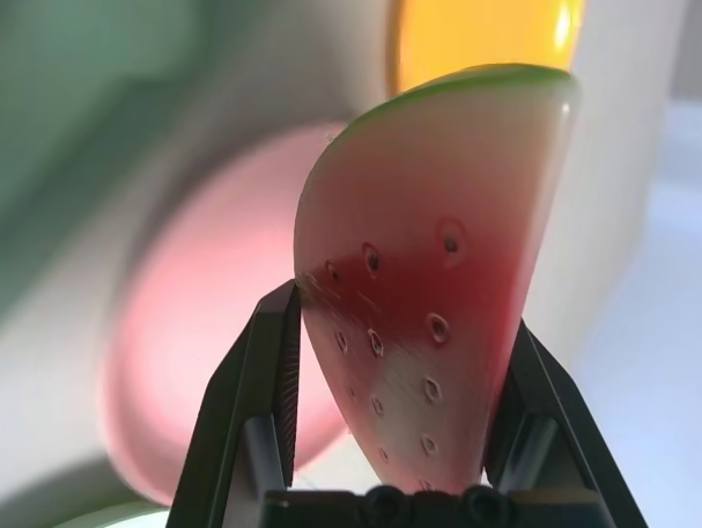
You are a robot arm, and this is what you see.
As for pixel <170, 441> and the red watermelon wedge at <423, 325>, the farther away is pixel <170, 441>.
In terms of distance to the camera, between pixel <462, 303> and pixel <34, 163> the larger belongs to pixel <34, 163>.
Pixel <143, 380> is at a depth of one hundred eighty-seven millimetres.
The picture puts pixel <73, 57> at a depth of one hundred thirty-six millimetres.
Pixel <32, 363> lies at roughly one hundred fifty-nine millimetres from the camera.
The distance between the camera and pixel <194, 356> comes out to two hundred one millimetres.
As the crow flies, pixel <170, 441> to pixel <34, 163> is one hundred twenty-six millimetres.
